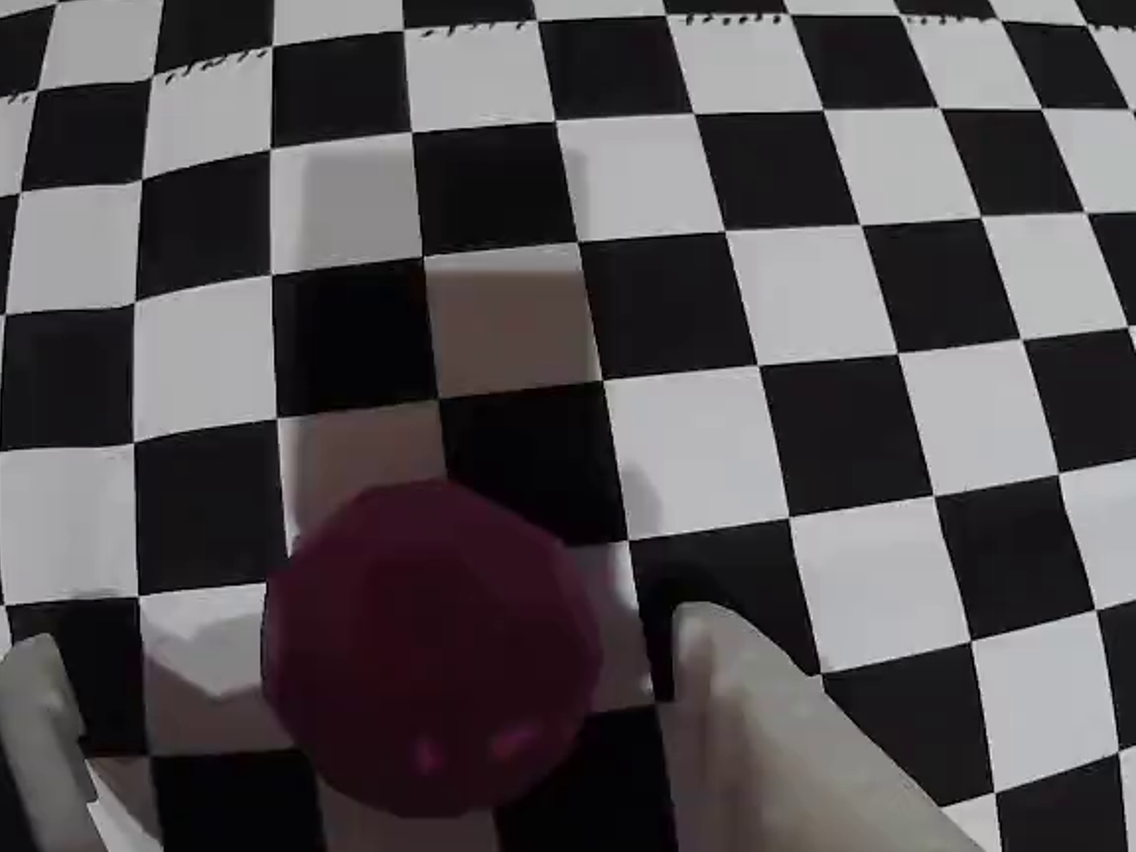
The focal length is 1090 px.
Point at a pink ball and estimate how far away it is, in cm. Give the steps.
Position in the image: (432, 645)
Endpoints: (334, 517), (533, 782)
Size in pixels = sqrt((533 - 334)^2 + (782 - 517)^2) = 331 px
Actual size ≈ 3.2 cm
Depth = focal length * actual size / size in pixels = 1090 * 3.2 / 331 = 10.5 cm
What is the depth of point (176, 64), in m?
0.148
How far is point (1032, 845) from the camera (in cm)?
12.0
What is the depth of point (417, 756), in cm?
9.6
